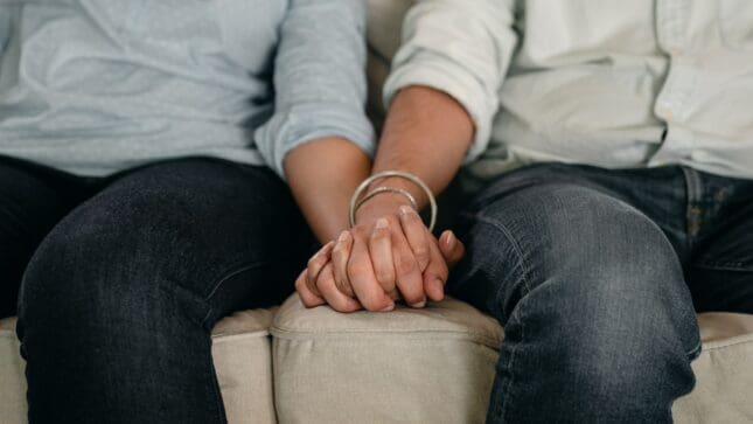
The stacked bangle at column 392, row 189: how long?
Somewhere around 6.8 cm.

